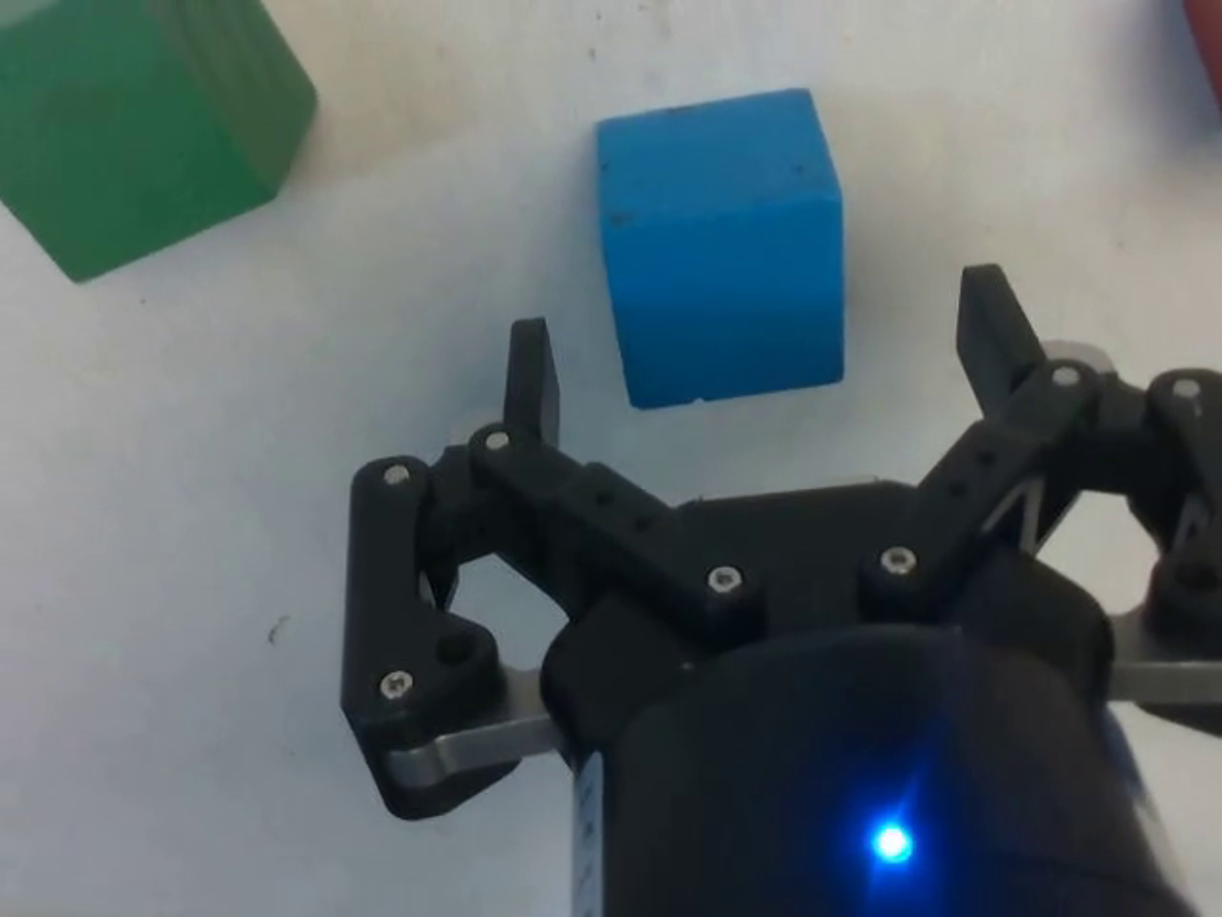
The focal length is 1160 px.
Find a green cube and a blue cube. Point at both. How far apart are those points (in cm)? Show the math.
Green cube: at (140, 119), depth ≈ 21.7 cm
Blue cube: at (724, 247), depth ≈ 23.8 cm
Offset in the image plane ≈ 11.2 cm
Depth offset = 23.8 - 21.7 = 2.1 cm
Straight-line distance = √(offset in the image plane² + depth offset²) = √(11.2² + 2.1²) = 11.4 cm
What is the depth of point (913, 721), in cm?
11.1
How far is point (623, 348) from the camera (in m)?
0.254
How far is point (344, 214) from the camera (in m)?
0.288
